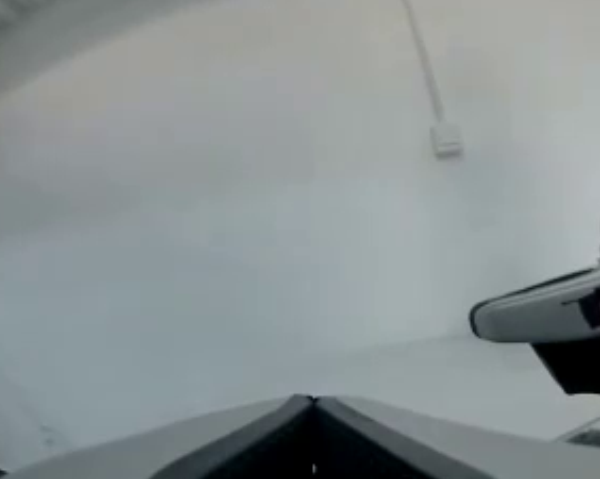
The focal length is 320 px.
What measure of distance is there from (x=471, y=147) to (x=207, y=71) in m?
0.938

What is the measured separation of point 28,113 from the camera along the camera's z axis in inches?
48.34

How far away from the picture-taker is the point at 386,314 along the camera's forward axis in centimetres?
92.1

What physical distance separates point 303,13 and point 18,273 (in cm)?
160.7

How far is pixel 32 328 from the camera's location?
3.799ft

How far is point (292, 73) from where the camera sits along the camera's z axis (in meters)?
1.011

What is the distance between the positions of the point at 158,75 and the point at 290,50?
0.515 metres

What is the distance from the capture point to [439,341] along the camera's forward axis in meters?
0.860

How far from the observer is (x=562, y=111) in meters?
0.853

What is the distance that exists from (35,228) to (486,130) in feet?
5.832

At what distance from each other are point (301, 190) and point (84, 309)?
0.949m

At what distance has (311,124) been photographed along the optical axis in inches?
38.97

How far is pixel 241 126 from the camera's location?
1.030m

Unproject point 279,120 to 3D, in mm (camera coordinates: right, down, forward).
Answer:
(-67, -388, 1009)

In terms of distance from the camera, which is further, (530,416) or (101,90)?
(101,90)

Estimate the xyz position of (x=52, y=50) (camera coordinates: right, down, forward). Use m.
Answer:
(-1.228, -0.934, 1.235)

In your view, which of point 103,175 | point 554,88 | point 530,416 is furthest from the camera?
point 103,175

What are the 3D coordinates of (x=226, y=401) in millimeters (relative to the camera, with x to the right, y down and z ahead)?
(-246, 537, 989)

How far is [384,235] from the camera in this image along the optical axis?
934 mm

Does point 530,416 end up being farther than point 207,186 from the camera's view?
No

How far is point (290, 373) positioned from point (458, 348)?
1.610 ft

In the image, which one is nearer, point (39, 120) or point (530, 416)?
point (530, 416)

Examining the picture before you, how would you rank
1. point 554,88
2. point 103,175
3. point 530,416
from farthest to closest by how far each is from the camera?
point 103,175 > point 554,88 > point 530,416
